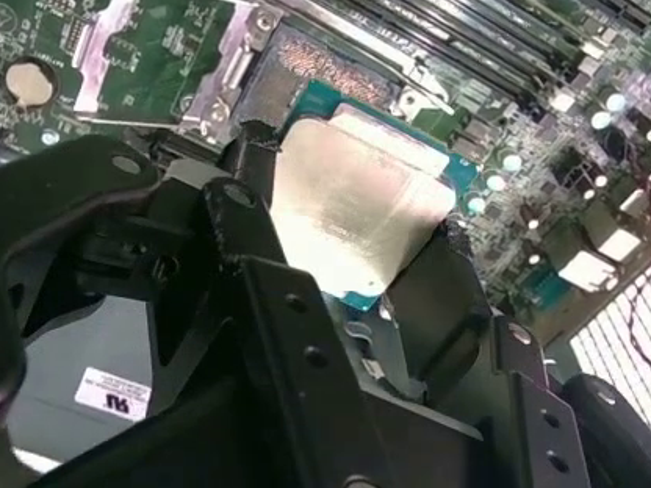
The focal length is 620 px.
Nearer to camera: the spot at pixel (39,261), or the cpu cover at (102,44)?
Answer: spot at pixel (39,261)
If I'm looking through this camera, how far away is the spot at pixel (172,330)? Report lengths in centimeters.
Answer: 10.3
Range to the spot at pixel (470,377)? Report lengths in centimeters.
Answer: 11.4
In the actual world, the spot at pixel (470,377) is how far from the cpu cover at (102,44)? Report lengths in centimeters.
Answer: 17.4
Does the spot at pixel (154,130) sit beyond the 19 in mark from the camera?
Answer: no
